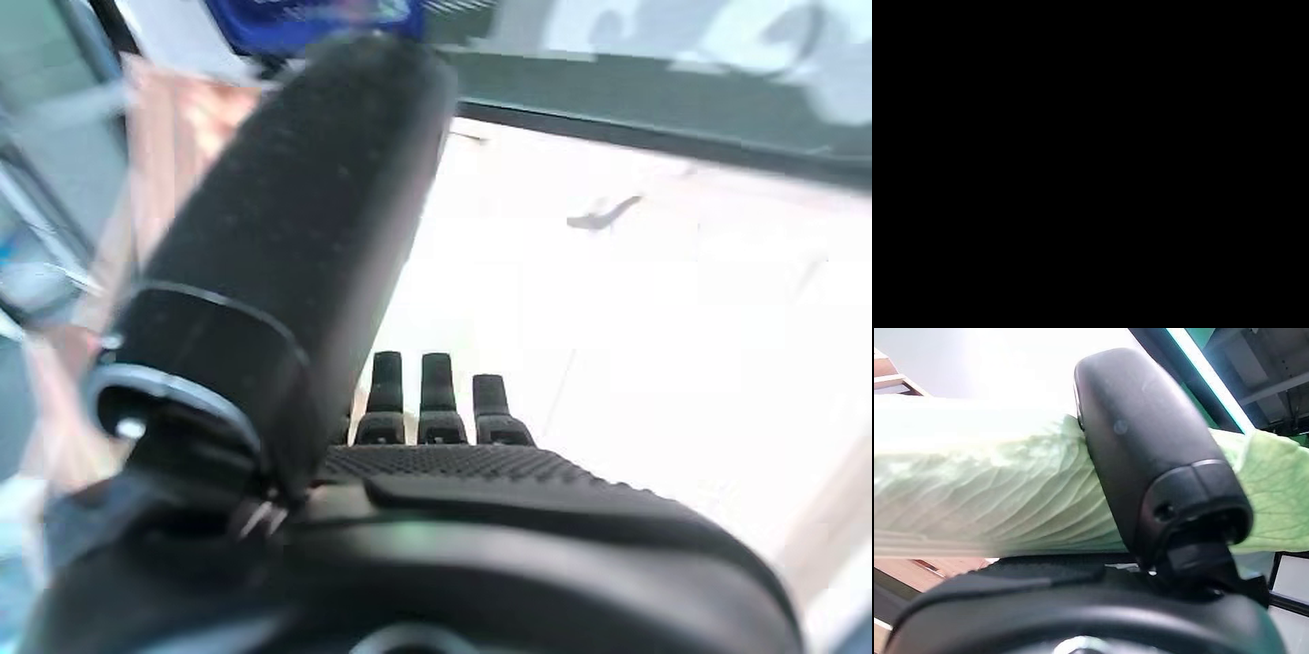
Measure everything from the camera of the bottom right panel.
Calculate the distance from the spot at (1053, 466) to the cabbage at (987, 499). Around 2.6 cm.
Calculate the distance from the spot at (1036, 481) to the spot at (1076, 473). Around 1.4 cm.
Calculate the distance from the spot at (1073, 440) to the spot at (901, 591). Around 45.9 cm.
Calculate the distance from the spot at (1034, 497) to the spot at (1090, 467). Around 2.3 cm.
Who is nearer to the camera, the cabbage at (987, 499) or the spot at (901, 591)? The cabbage at (987, 499).
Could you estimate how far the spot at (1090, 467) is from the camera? Around 7.7 cm.
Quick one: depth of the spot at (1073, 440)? Around 8.0 cm.
